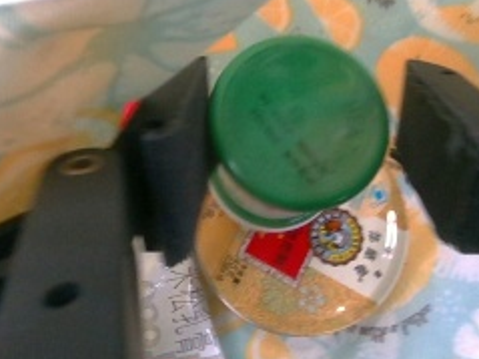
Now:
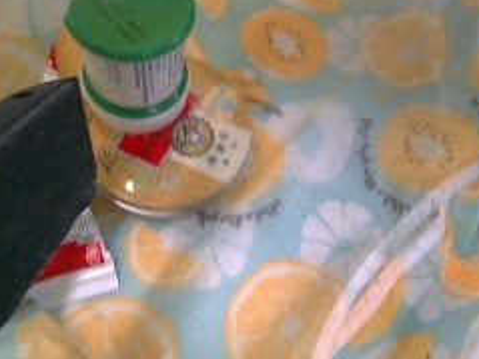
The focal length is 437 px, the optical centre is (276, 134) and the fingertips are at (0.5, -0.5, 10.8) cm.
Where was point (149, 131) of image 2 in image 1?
[284, 230]
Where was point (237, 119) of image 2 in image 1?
[390, 212]
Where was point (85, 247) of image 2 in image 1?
out of view
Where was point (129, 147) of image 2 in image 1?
[260, 251]
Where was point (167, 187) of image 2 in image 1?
[308, 308]
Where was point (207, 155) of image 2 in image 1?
[355, 264]
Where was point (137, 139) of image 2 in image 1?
[269, 239]
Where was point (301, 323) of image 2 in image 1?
out of view
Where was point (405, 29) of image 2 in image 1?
out of view
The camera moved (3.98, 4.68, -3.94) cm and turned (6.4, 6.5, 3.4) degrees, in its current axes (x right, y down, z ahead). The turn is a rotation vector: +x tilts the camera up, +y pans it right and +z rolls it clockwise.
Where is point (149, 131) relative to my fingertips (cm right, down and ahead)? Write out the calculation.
In image 1: (284, 230)
Lens distortion: small
Corrected for the turn = (284, 230) rotated by (-6.4, -6.5, -3.4) degrees = (241, 284)
Parallax in y = 284 - 131 = 153 px
Pixels from centre = 284 - 134 = 150 px
Depth = (focal length * move down - pixels from centre * move ahead) / parallax = (437 * 4.68 - 150 * (-3.94)) / 153 = (2045.16 - (-591)) / 153 = 2636.16 / 153 = 17.2 cm
Right of the camera = (x - centre x) * depth / focal length = (149 - 276) * 17.2 / 437 = -5.0 cm
Down from the camera = (y - centre y) * depth / focal length = (131 - 134) * 17.2 / 437 = -0.1 cm
From the fingertips = (right, down, depth) - fingertips = (-5.0, -0.1, 17.2) - (0.5, -0.5, 10.8) = (-5.5, 0.4, 6.4) cm
Is that point where the fingertips would close? no
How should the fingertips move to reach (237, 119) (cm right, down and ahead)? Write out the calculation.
In image 1: (390, 212)
Lens distortion: small
Corrected for the turn = (390, 212) rotated by (-6.4, -6.5, -3.4) degrees = (346, 256)
Parallax in y = 256 - 119 = 137 px
Pixels from centre = 256 - 134 = 122 px
Depth = (focal length * move down - pixels from centre * move ahead) / parallax = (437 * 4.68 - 122 * (-3.94)) / 137 = (2045.16 - (-480.68)) / 137 = 2525.84 / 137 = 18.4 cm
Right of the camera = (x - centre x) * depth / focal length = (237 - 276) * 18.4 / 437 = -1.6 cm
Down from the camera = (y - centre y) * depth / focal length = (119 - 134) * 18.4 / 437 = -0.6 cm
From the fingertips = (right, down, depth) - fingertips = (-1.6, -0.6, 18.4) - (0.5, -0.5, 10.8) = (-2.1, -0.1, 7.6) cm
Is that point where the fingertips would close? no
